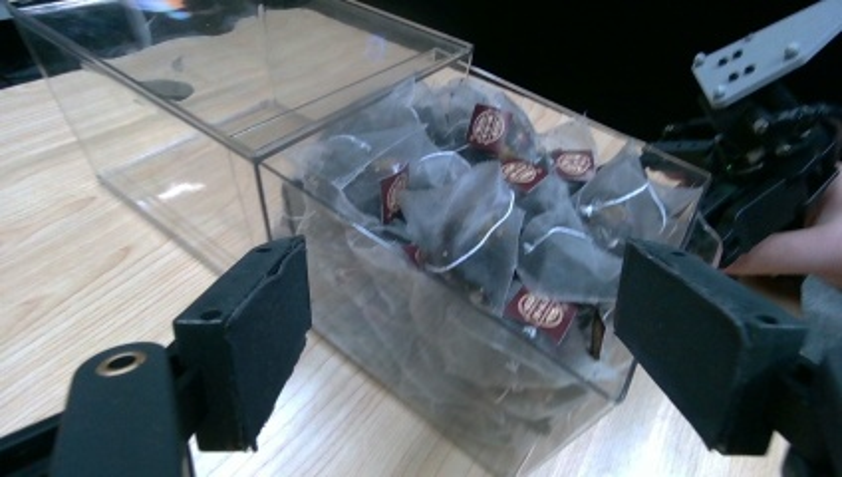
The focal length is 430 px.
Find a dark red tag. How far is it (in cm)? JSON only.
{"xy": [545, 313], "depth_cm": 14.3}
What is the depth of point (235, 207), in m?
0.18
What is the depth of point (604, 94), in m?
0.67
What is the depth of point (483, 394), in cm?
16.2
